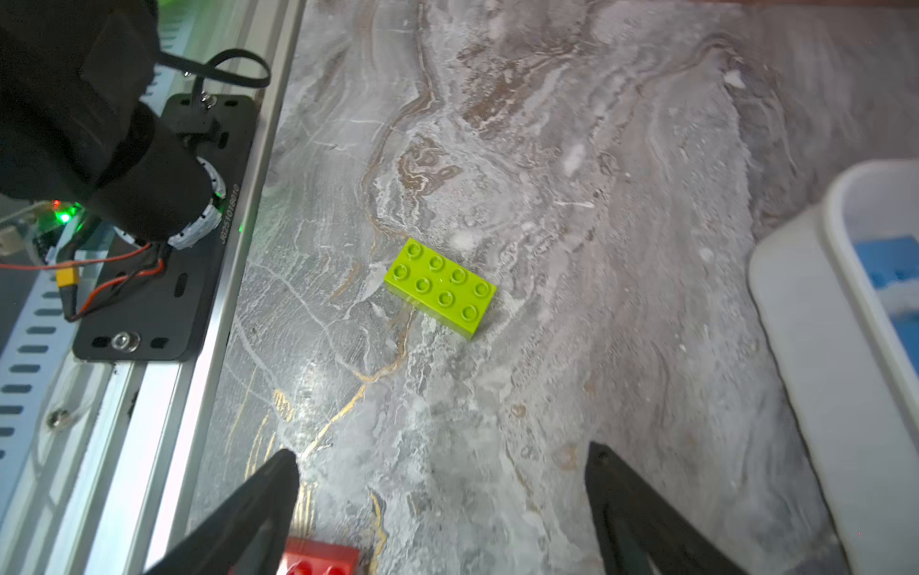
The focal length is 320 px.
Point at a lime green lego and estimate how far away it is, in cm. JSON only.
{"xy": [435, 284], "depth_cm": 19.5}
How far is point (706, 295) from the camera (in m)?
0.21
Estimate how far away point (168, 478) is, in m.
0.18
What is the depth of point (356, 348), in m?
0.20
